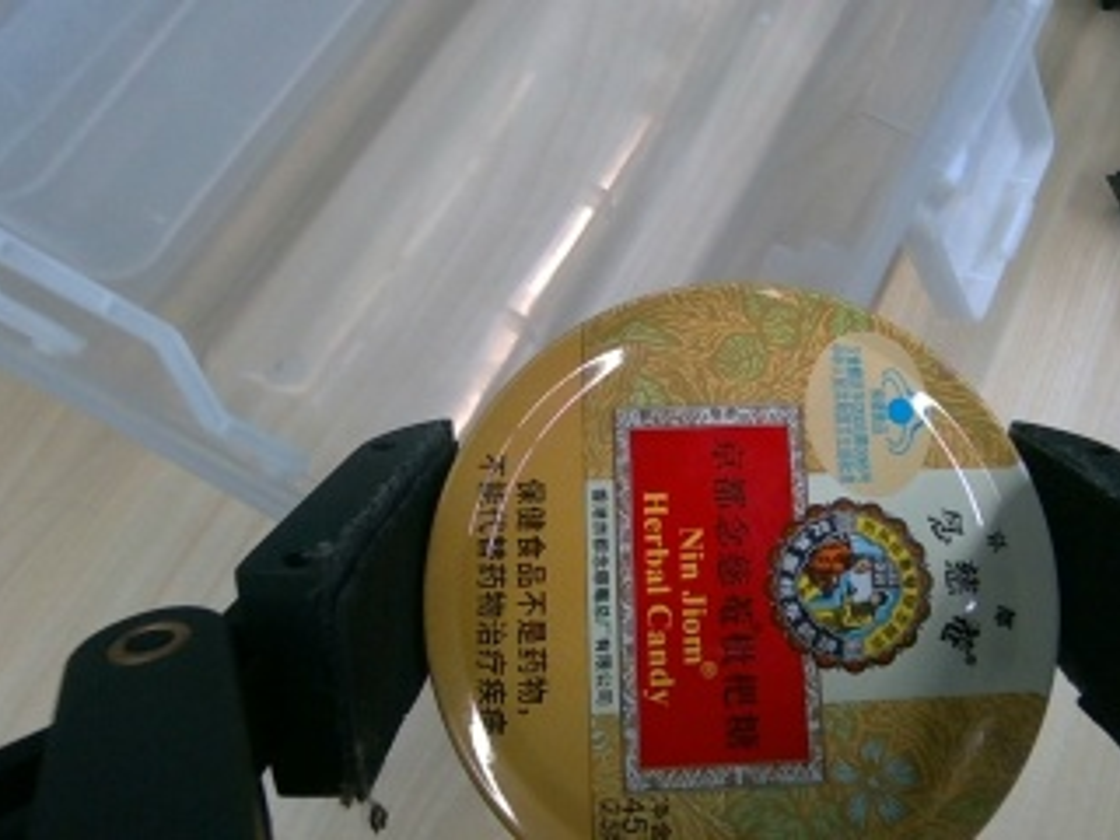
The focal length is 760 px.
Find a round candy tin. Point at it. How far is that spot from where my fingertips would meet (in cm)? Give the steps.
Where the fingertips would meet: pixel (726, 470), depth: about 11.4 cm
Round candy tin: pixel (740, 589), depth: about 7.4 cm
Ahead = object depth - fingertip depth = 7.4 - 11.4 = -4.0 cm
Right of the fingertips: about -0.2 cm
Down from the fingertips: about 0.9 cm
Total distance = sqrt(ahead^2 + right^2 + down^2) = sqrt((-4.0)^2 + (-0.2)^2 + 0.9^2) = 4.1 cm
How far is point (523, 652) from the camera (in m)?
0.073
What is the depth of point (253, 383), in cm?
25.1
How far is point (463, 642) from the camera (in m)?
0.073
